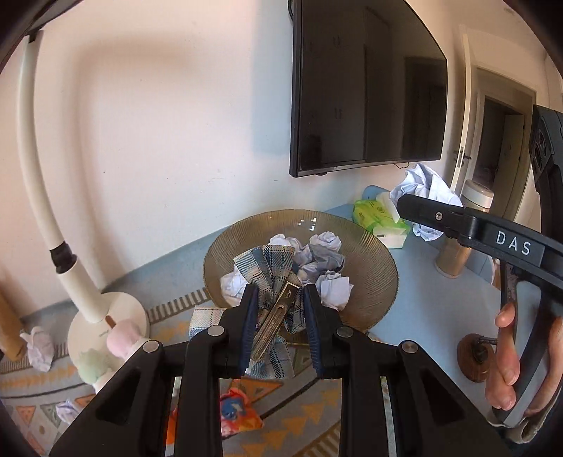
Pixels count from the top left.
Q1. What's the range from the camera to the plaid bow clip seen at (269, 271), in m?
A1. 0.139 m

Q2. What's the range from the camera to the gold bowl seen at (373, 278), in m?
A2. 0.297 m

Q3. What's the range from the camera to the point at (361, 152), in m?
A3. 0.381 m

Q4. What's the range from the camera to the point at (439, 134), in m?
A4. 0.670 m

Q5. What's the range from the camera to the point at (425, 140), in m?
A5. 0.576 m

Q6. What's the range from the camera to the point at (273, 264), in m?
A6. 0.141 m

